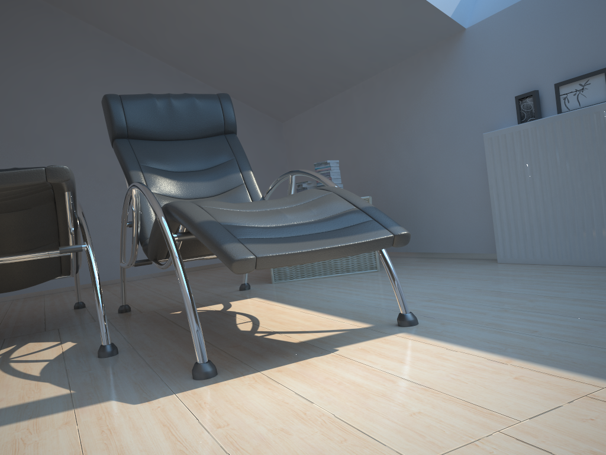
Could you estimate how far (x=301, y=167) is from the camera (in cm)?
569

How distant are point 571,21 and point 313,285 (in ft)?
6.64

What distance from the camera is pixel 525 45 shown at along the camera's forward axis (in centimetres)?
301

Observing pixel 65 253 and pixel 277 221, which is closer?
pixel 277 221

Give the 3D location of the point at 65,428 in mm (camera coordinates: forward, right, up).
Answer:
(1276, -576, -487)

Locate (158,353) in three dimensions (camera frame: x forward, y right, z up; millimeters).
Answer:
(1934, -533, -466)

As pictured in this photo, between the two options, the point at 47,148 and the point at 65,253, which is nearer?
the point at 65,253

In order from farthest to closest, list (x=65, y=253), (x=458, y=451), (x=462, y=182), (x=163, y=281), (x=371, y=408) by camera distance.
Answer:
1. (x=163, y=281)
2. (x=462, y=182)
3. (x=65, y=253)
4. (x=371, y=408)
5. (x=458, y=451)

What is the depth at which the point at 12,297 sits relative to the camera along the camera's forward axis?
4.72m

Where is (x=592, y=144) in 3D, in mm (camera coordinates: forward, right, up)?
(2591, 1427, 408)

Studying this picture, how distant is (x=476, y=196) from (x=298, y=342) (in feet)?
6.89

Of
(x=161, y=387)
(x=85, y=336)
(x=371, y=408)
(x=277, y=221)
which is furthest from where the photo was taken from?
(x=85, y=336)

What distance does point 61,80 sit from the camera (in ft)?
16.3

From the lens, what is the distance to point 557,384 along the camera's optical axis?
117 centimetres

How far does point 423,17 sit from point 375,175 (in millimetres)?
1417

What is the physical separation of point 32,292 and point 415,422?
182 inches

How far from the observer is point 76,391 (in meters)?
1.57

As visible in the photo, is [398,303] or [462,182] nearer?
[398,303]

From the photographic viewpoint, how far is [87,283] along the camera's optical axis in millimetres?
5005

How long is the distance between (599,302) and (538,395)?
37.7 inches

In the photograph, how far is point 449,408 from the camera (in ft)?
3.64

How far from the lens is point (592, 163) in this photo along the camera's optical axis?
2601mm

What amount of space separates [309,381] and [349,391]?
0.15 m
